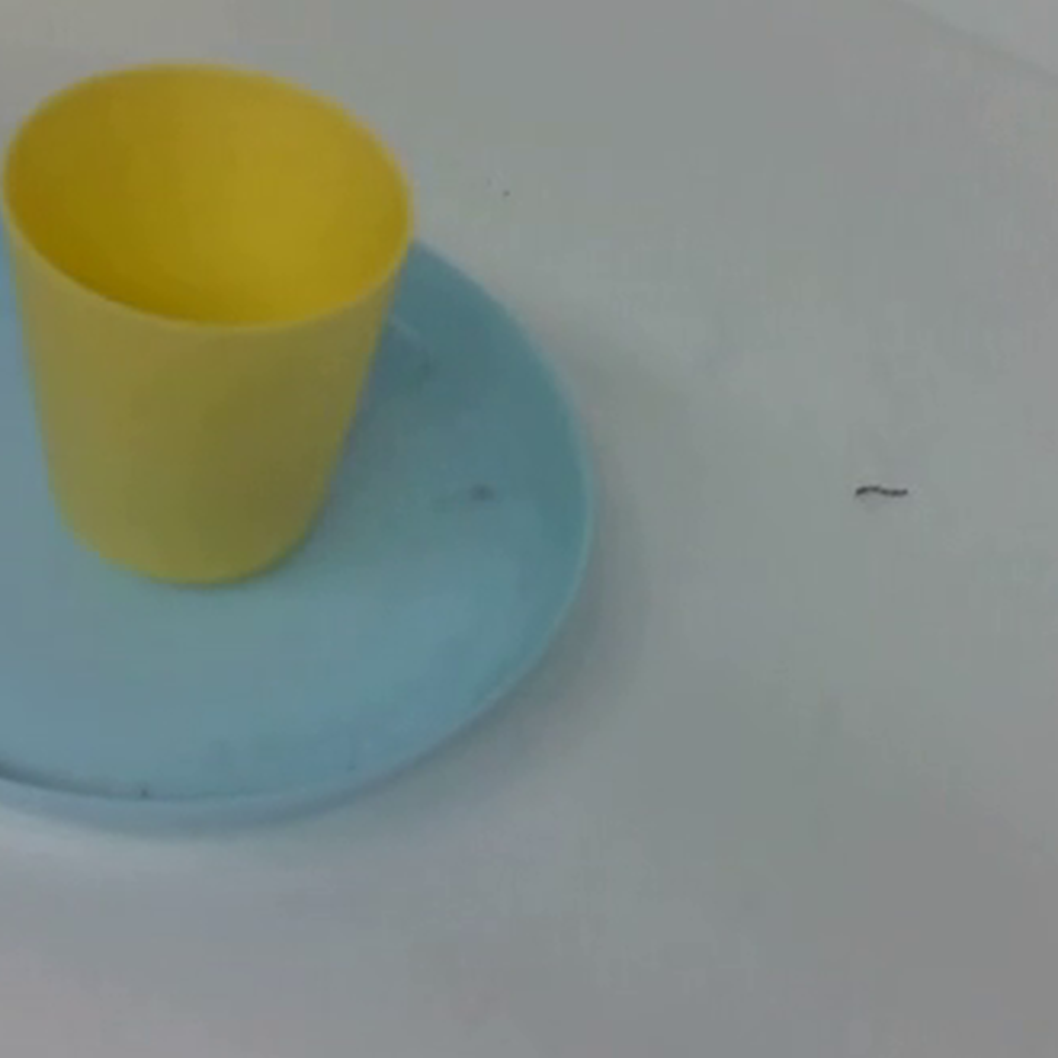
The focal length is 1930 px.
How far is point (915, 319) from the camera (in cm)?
49.9
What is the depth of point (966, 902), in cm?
39.4
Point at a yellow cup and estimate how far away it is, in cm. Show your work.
Position in the image: (206, 219)
Edges: (181, 64), (269, 566)
Size in the image = √((269 - 181)² + (566 - 64)²) = 510 px
Actual size ≈ 10.3 cm
Distance from the camera = focal length · actual size / size in the image = 1930 · 10.3 / 510 = 39.0 cm
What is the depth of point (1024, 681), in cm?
43.1
